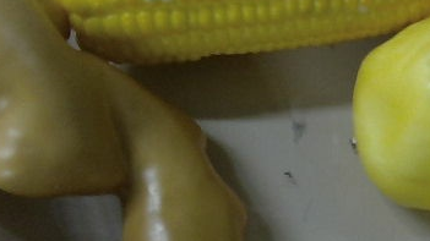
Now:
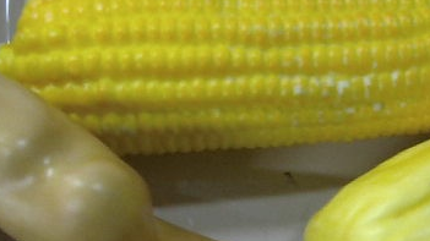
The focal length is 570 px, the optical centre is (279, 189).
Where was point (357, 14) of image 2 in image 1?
out of view
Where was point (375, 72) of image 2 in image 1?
out of view
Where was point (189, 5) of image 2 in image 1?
out of view
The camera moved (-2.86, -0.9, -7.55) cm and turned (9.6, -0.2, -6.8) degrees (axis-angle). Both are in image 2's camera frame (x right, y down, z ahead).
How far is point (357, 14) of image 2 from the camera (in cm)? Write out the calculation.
In image 1: out of view, so can't triangulate
Depth: about 16.1 cm
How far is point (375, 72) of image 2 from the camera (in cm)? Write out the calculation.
In image 1: out of view, so can't triangulate
Depth: about 16.0 cm
